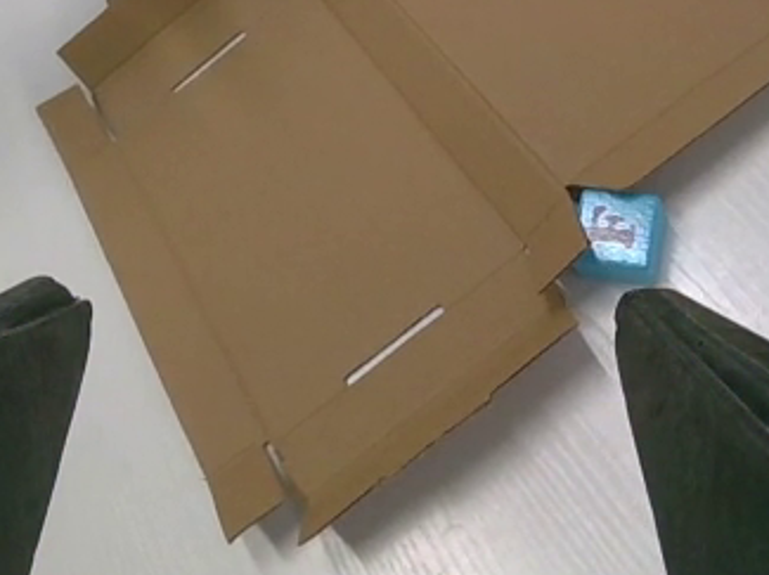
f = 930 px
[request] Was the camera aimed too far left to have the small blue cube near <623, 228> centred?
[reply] yes
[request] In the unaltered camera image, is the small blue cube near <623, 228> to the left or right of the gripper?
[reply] right
